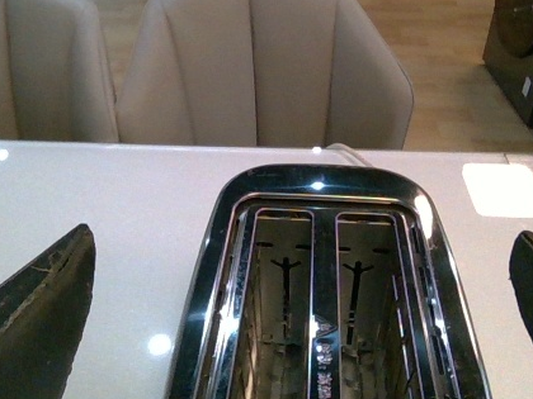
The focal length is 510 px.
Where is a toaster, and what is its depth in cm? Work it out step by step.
Location: (324, 317)
Edge pixels: (188, 297), (463, 297)
Span in the image = 463 - 188 = 275 px
Actual span ≈ 15.1 cm
Depth = focal length * actual span / span in the image = 510 * 15.1 / 275 = 28.0 cm
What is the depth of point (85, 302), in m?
0.095
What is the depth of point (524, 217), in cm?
60.4
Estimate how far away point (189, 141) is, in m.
0.907
